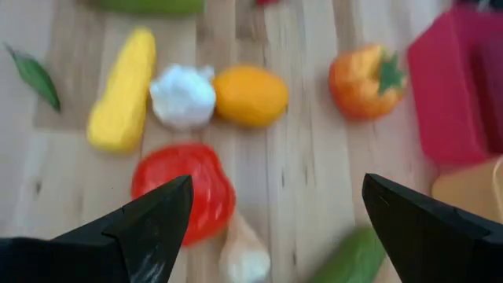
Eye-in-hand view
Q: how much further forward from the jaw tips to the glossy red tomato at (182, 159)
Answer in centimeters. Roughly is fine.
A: Approx. 7 centimeters.
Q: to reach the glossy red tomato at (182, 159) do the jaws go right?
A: No.
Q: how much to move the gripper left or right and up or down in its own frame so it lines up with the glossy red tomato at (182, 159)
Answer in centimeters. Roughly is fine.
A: 6 centimeters to the left, 2 centimeters down.
